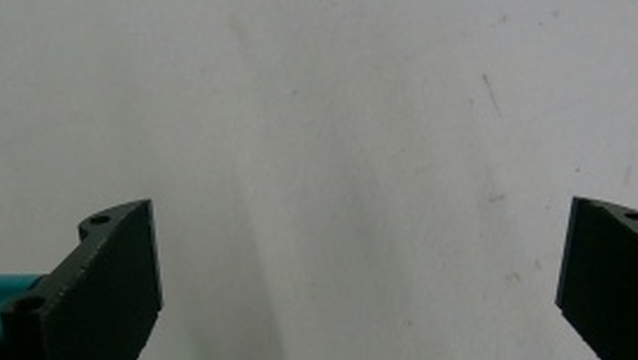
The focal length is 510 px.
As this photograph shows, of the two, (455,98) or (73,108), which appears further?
(455,98)

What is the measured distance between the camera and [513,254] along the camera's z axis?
0.174 m

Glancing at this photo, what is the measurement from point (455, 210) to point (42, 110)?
0.142 m

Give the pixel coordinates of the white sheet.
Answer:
(337,56)

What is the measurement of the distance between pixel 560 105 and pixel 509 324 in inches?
3.28

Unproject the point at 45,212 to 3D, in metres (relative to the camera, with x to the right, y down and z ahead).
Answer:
(-0.086, 0.010, 0.155)

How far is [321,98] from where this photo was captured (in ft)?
0.583

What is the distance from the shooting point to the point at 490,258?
0.172m

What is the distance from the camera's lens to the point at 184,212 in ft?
0.529

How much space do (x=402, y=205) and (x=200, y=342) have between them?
0.079 meters

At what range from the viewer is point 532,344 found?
167 millimetres

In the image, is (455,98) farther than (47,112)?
Yes

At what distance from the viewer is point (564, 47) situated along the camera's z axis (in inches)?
7.77

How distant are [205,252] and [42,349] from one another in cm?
10.0

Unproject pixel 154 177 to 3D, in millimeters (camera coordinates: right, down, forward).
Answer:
(-54, -1, 163)

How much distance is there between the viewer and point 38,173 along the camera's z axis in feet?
0.519

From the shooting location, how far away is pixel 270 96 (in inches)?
6.90
